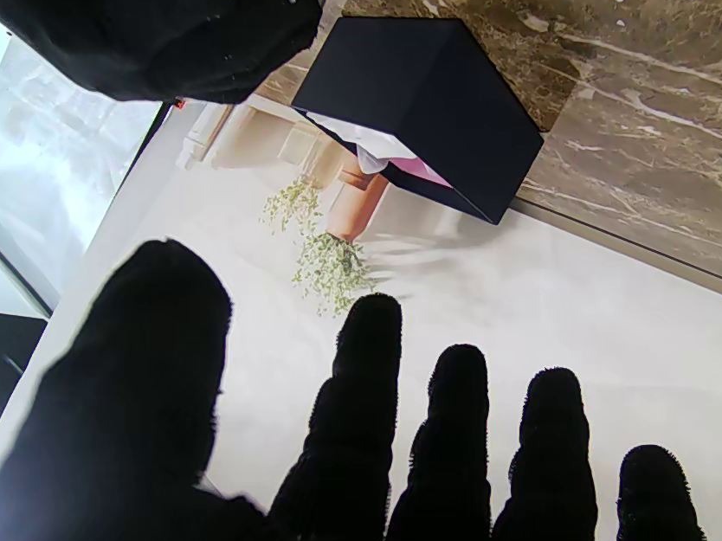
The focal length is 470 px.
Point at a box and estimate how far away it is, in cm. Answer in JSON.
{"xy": [422, 107], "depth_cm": 27.4}
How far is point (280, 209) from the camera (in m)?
0.865
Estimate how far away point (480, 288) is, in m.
0.665
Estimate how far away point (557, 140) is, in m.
0.356
